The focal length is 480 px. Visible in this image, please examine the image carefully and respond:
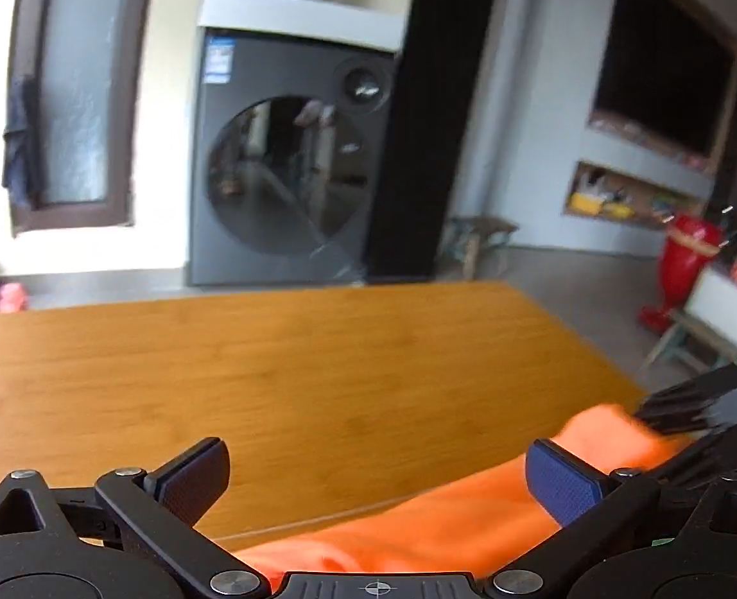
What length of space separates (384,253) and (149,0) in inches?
49.32

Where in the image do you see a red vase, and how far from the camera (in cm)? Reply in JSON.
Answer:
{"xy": [685, 263], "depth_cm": 176.4}

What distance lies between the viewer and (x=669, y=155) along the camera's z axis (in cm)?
304.0

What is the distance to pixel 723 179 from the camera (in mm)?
3488

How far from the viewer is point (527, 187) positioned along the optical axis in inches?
102.04

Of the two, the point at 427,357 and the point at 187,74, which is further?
the point at 187,74

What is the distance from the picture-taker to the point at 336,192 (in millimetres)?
1611

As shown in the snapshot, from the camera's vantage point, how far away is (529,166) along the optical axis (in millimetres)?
2534

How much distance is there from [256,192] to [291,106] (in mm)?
294

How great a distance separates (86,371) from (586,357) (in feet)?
1.557

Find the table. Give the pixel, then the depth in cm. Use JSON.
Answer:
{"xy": [278, 372], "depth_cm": 36.3}

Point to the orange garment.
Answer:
(438, 519)

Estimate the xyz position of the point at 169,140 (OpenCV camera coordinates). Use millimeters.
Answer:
(-617, -499, 1331)

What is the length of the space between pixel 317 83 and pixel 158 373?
1.288m

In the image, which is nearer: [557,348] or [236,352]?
[236,352]

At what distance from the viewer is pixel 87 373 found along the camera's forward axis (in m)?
0.311

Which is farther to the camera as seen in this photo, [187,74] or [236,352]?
[187,74]

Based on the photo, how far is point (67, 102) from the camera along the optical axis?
3.916 feet

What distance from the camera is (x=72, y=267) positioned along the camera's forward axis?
1417mm

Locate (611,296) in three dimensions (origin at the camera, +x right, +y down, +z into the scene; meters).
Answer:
(1.320, -0.028, 2.353)

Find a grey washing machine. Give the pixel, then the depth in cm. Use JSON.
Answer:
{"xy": [291, 160], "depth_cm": 147.8}
